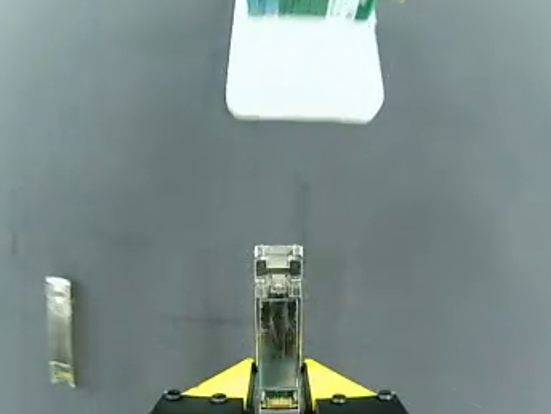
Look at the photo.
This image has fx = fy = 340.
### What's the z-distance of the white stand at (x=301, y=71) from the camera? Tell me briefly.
Depth: 6.7 in.

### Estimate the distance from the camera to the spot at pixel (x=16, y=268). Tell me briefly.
6.1 in.

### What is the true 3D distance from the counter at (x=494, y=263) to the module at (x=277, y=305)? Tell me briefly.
Close to 5.1 in.

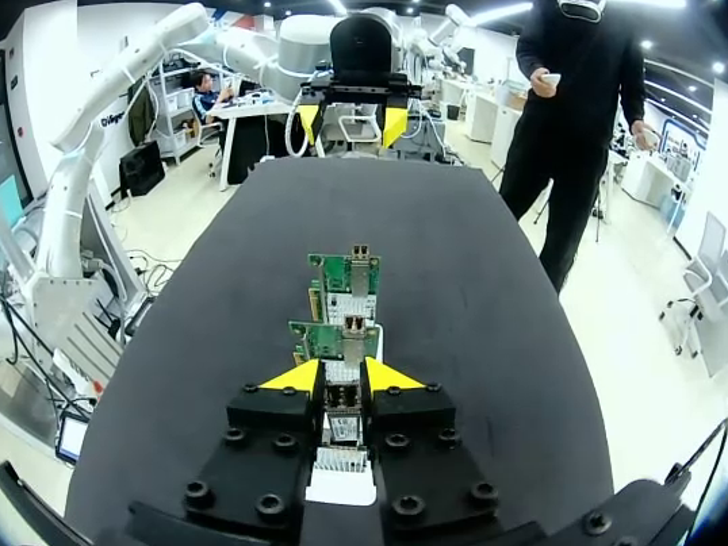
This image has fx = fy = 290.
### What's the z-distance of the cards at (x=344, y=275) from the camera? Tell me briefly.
Depth: 10.3 in.

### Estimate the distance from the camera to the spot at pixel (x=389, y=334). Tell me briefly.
14.4 in.

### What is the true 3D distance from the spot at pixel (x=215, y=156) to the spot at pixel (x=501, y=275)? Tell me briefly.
Close to 133.1 in.

